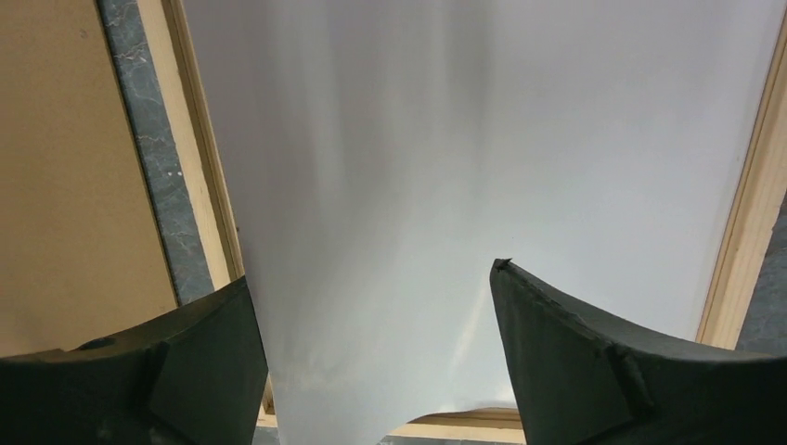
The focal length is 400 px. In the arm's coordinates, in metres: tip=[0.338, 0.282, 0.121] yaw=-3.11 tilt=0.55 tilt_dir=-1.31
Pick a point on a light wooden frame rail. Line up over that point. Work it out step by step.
Light wooden frame rail: pixel (487, 425)
Spot straight below the gripper: (413, 191)
Error right in the image ≈ 0.058 m
Error up in the image ≈ -0.180 m
Image right, in the arm's axes = (cos(yaw), sin(yaw)) = (cos(-3.11), sin(-3.11)) = (-1.000, -0.032)
Image up, in the arm's axes = (-sin(yaw), cos(yaw)) = (0.032, -1.000)
Move = error right × image right + error up × image up = 0.058 × (-1.000, -0.032) + (-0.180) × (0.032, -1.000) = (-0.064, 0.178) m
Goal = tip + move = (0.338, 0.282) + (-0.064, 0.178) = (0.274, 0.460) m
Distance to move = √((-0.064)² + 0.178²) = 0.189 m
Lined up before moving (within 0.02 m)? 0.189 ≥ 0.02, so no
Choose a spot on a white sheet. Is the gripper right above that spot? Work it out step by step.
White sheet: pixel (452, 134)
Spot straight below the gripper: (413, 191)
Error right in the image ≈ 0.022 m
Error up in the image ≈ 0.034 m
Image right, in the arm's axes = (cos(yaw), sin(yaw)) = (cos(-3.11), sin(-3.11)) = (-1.000, -0.032)
Image up, in the arm's axes = (-sin(yaw), cos(yaw)) = (0.032, -1.000)
Move = error right × image right + error up × image up = 0.022 × (-1.000, -0.032) + 0.034 × (0.032, -1.000) = (-0.021, -0.035) m
Goal = tip + move = (0.338, 0.282) + (-0.021, -0.035) = (0.317, 0.247) m
Distance to move = √((-0.021)² + (-0.035)²) = 0.041 m
Lined up (within 0.02 m)? 0.041 ≥ 0.02, so no
